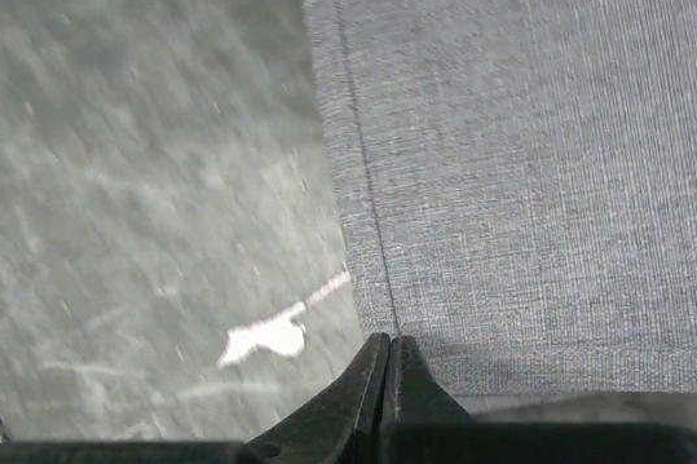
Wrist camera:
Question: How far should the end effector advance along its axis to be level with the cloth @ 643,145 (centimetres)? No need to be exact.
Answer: 3

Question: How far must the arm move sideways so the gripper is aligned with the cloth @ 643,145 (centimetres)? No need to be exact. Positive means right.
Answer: 6

